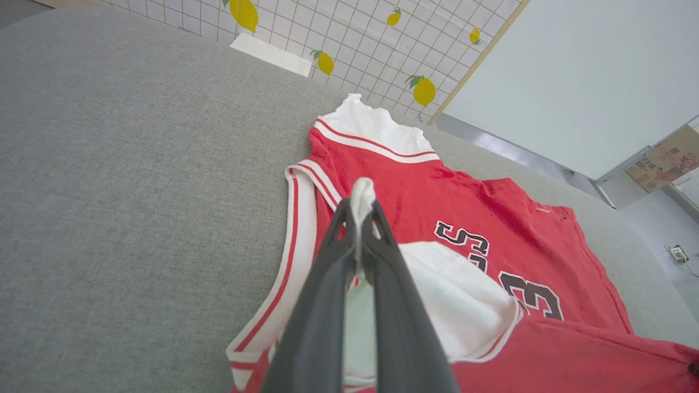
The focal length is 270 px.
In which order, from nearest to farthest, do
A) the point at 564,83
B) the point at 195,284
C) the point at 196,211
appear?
the point at 195,284 < the point at 196,211 < the point at 564,83

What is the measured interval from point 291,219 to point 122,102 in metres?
0.183

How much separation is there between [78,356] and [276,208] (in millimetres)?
139

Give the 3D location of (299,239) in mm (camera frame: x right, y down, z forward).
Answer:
(-37, 40, 206)

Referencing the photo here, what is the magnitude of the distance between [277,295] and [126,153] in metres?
0.158

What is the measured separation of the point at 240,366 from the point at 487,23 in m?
0.923

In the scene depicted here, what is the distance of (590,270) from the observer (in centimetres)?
33.9

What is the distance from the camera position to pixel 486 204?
328 millimetres

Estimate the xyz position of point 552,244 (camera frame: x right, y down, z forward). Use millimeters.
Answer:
(264, 74, 336)

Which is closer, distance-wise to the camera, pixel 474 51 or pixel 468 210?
pixel 468 210

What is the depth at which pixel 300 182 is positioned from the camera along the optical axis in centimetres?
24.0

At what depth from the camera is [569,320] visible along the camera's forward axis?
0.849ft

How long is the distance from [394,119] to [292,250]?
26.9cm

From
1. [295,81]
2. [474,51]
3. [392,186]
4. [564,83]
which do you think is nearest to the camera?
[392,186]

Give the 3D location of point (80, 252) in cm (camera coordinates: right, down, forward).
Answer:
(-15.9, 3.9, 15.3)

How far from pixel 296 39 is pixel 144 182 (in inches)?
28.97

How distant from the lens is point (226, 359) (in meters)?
0.151

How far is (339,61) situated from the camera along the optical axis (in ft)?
2.727

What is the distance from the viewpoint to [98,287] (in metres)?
0.147

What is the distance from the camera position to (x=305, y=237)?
208 millimetres

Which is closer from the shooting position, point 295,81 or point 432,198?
point 432,198

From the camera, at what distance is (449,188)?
31.9 cm

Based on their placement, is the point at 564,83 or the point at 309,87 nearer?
the point at 309,87
